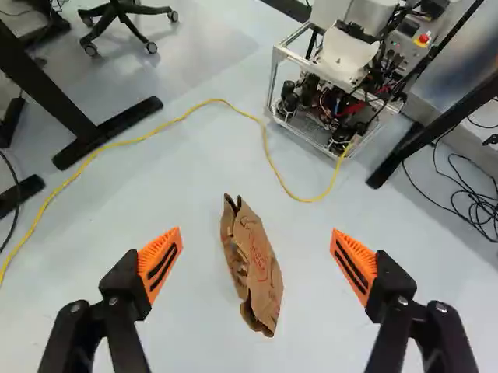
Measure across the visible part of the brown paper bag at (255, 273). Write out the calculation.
Real size ~ 33.2 cm
Edges: (236, 204), (273, 335)
Apparent size = sqrt((273 - 236)**2 + (335 - 204)**2) = 136 px
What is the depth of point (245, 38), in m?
1.33
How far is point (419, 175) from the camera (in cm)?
101.2
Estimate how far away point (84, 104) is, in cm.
102.2
